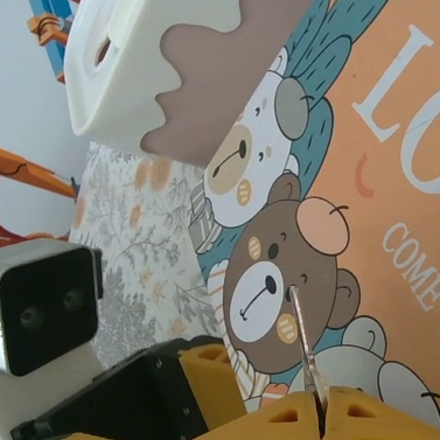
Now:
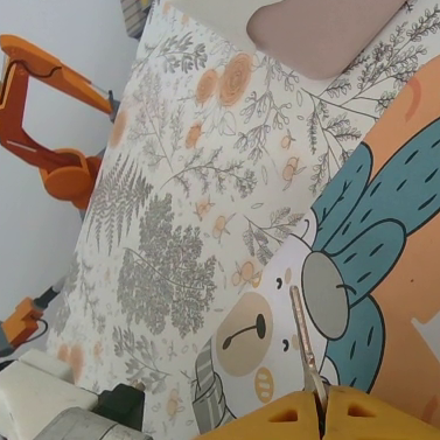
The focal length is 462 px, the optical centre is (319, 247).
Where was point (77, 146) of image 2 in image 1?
[47, 229]
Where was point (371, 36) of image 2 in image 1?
hidden
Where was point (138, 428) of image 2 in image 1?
moved
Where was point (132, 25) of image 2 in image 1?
hidden
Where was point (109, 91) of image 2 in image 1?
[71, 178]
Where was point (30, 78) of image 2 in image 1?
out of view
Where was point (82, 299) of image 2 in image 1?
hidden
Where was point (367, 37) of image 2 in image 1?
hidden
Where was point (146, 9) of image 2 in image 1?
hidden
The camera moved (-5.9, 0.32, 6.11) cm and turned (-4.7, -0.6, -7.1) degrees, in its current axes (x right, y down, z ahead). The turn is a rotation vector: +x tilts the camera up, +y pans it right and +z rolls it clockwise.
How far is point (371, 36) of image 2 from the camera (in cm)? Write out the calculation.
In image 1: hidden, so can't triangulate
Estimated depth: about 22.0 cm
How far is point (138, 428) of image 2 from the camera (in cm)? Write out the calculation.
In image 1: it moved, so can't triangulate
Estimated depth: about 12.3 cm
